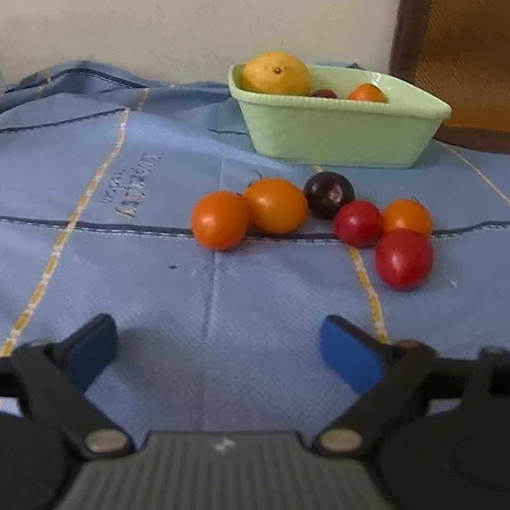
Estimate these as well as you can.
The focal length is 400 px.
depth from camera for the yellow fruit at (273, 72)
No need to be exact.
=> 33 centimetres
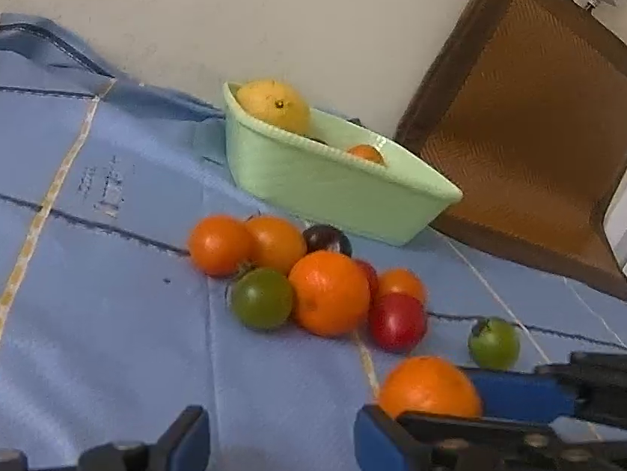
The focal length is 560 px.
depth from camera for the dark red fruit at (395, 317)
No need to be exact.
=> 26 centimetres
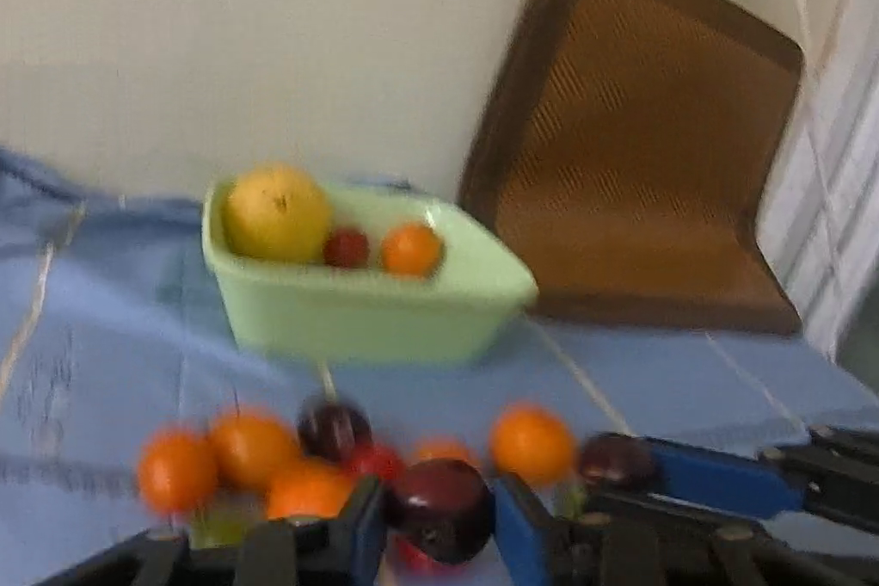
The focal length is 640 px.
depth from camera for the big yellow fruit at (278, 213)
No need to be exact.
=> 36 centimetres
